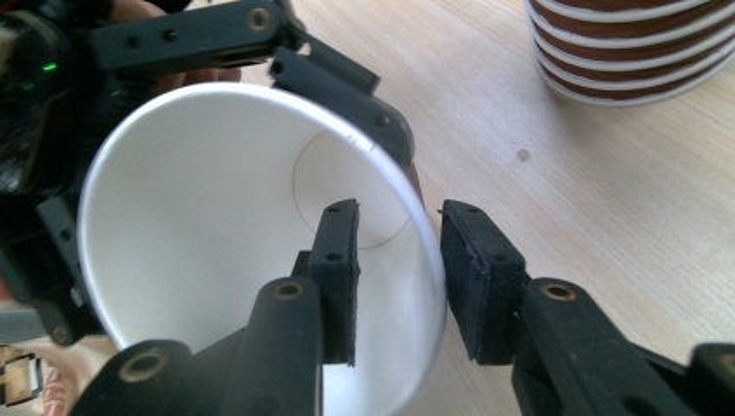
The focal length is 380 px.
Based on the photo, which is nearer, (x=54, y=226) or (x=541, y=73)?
(x=54, y=226)

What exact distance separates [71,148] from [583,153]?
202mm

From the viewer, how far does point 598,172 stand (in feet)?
0.572

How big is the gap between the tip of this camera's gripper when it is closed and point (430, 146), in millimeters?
121

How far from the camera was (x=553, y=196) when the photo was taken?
180 millimetres

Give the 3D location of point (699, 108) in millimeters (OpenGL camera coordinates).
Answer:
(145, 43, -163)

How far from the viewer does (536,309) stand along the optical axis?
63 mm

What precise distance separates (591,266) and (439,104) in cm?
12.1

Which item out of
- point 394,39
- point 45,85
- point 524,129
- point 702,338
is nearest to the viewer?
point 45,85

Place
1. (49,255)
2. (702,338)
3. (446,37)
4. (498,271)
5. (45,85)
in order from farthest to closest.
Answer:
1. (446,37)
2. (702,338)
3. (49,255)
4. (45,85)
5. (498,271)

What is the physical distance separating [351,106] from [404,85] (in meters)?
0.161

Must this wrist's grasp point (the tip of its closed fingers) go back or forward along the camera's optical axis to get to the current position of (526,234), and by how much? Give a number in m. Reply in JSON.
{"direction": "forward", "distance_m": 0.069}

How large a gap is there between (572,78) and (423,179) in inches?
3.46

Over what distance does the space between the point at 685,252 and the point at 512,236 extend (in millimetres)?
66

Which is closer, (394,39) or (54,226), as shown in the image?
(54,226)

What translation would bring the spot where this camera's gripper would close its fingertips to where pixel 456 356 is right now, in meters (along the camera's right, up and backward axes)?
(0.034, -0.065, -0.068)

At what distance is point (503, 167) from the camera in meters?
0.197

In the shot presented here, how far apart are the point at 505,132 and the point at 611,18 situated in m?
0.074

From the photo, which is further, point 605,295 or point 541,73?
point 541,73

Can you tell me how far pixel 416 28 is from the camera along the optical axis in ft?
0.835

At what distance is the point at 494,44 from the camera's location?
222 millimetres

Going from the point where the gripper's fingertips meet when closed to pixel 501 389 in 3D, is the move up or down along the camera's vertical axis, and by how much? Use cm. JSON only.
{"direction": "down", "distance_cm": 7.4}

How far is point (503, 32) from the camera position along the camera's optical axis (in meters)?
0.221

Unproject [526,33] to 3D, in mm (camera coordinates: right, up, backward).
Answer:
(91, 99, -214)

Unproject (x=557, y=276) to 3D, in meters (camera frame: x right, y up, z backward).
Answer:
(0.086, -0.031, -0.169)

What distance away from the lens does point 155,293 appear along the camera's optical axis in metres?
0.103

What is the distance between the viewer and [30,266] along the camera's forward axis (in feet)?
0.364
